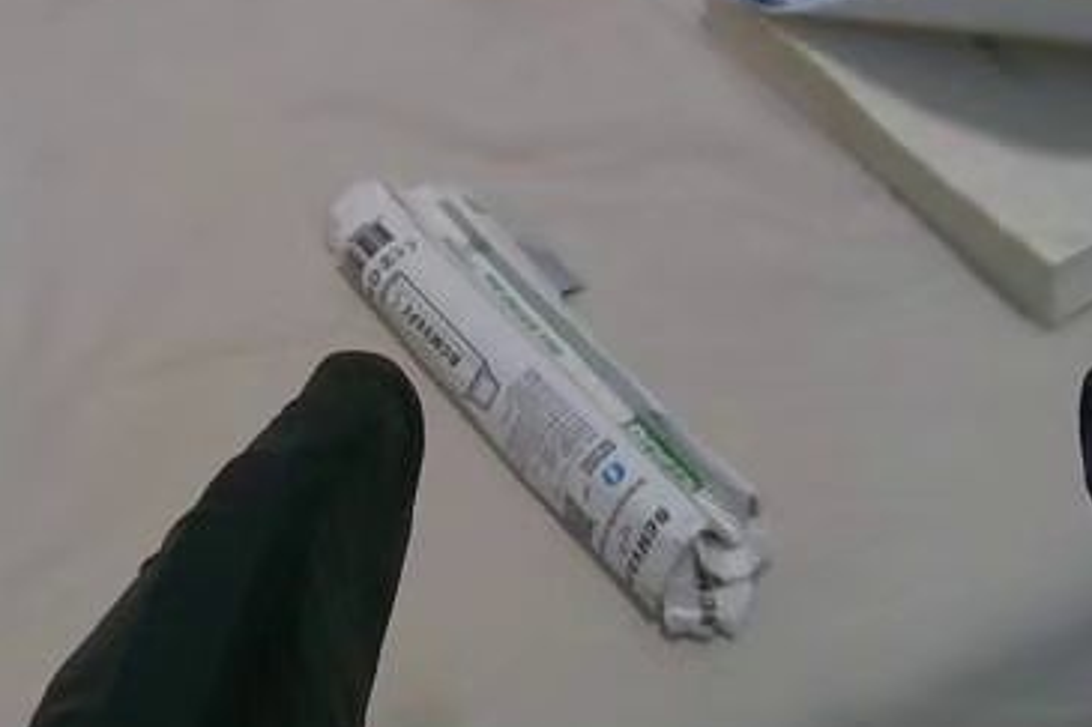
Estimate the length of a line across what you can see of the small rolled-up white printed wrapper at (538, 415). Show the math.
Real size ≈ 3.3 cm
Opposite edges: (497, 454), (604, 353)
Apparent size = √((604 - 497)² + (454 - 353)²) = 147 px
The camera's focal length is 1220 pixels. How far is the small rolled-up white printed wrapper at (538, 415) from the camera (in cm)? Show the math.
Distance = focal length · real size / apparent size = 1220 · 3.3 / 147 = 27.4 cm
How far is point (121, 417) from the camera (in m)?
0.286
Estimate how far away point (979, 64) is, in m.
0.322
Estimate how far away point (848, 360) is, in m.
0.285
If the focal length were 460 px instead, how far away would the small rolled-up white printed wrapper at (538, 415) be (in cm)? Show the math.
Distance = focal length · real size / apparent size = 460 · 3.3 / 147 = 10.3 cm
